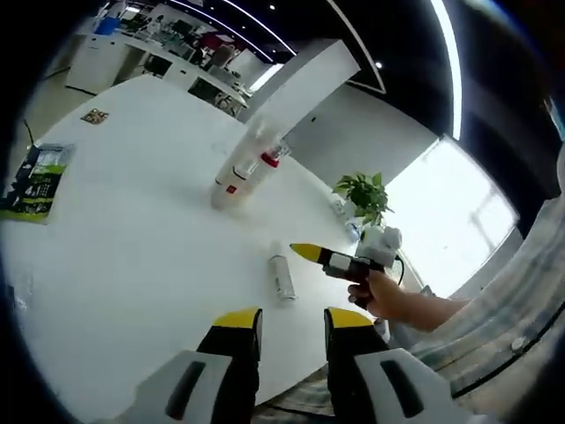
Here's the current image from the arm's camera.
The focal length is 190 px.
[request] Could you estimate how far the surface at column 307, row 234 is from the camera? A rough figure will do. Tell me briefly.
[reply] From the viewpoint of this photo, the surface at column 307, row 234 is 22 inches away.
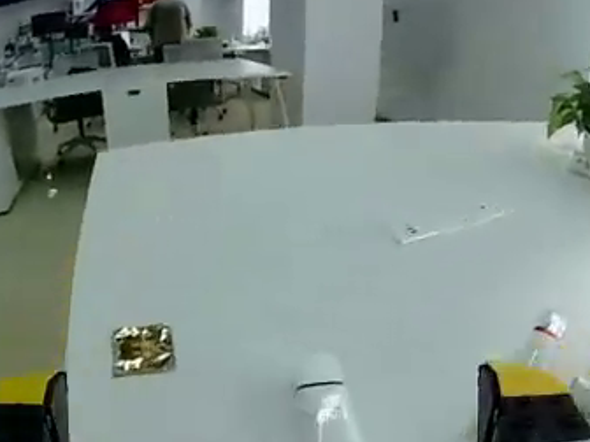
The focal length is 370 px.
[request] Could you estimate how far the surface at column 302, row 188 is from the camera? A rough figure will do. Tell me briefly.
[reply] From the viewpoint of this photo, the surface at column 302, row 188 is 27 inches away.
